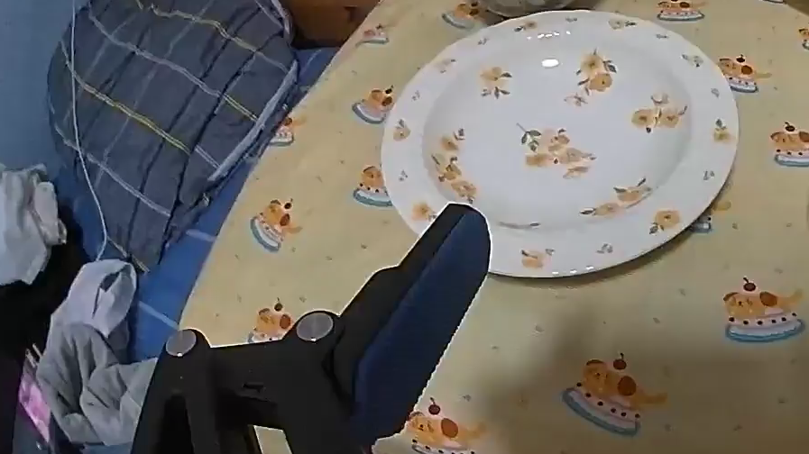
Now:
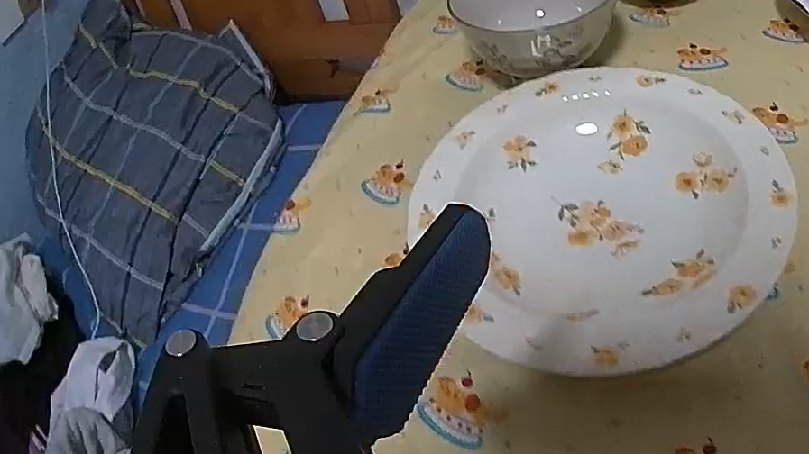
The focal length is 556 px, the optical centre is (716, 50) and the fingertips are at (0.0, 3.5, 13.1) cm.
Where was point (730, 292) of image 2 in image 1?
[656, 215]
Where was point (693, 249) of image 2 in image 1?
[636, 177]
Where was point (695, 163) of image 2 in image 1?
[653, 101]
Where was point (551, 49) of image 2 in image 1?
out of view
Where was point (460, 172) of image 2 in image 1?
[437, 94]
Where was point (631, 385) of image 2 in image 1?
[556, 292]
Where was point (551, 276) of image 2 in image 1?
[504, 191]
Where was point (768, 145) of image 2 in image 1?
[720, 88]
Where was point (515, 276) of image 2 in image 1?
[472, 188]
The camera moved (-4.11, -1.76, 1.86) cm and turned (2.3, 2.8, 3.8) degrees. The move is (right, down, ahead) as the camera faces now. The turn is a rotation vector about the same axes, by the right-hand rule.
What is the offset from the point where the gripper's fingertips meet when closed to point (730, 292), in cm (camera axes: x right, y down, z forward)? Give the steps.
Match in image 1: (656, 215)
Lens distortion: large, but it mostly cancels out here
With the camera's turn undone = (656, 215) rotated by (-2.3, -2.8, -3.8) degrees = (639, 245)
Disparity in x = 639 − 730 = -91 px
Pixels from centre = 639 − 716 = -77 px
Depth = (focal length × move right − pixels from centre × move ahead) ÷ disparity = (556 × (-4.11) − (-77) × 1.86) ÷ (-91) = (-2285.16 − (-143.22)) ÷ (-91) = -2141.94 ÷ (-91) = 23.5 cm
Right of the camera ≈ 0.6 cm
Down from the camera ≈ 11.0 cm
Offset = (right, down, depth) − fingertips = (0.6, 11.0, 23.5) − (0.0, 3.5, 13.1) = (0.6, 7.5, 10.4) cm
If I closed now, would that point be between the fingertips? no
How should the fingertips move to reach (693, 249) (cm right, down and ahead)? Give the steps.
Match in image 1: (636, 177)
Lens distortion: small
With the camera's turn undone = (636, 177) rotated by (-2.3, -2.8, -3.8) degrees = (617, 208)
Disparity in x = 617 − 693 = -76 px
Pixels from centre = 617 − 716 = -99 px
Depth = (focal length × move right − pixels from centre × move ahead) ÷ disparity = (556 × (-4.11) − (-99) × 1.86) ÷ (-76) = (-2285.16 − (-184.14)) ÷ (-76) = -2101.02 ÷ (-76) = 27.6 cm
Right of the camera ≈ -1.2 cm
Down from the camera ≈ 10.3 cm
Offset = (right, down, depth) − fingertips = (-1.2, 10.3, 27.6) − (0.0, 3.5, 13.1) = (-1.2, 6.8, 14.5) cm
If I closed now, would that point be between the fingertips? no
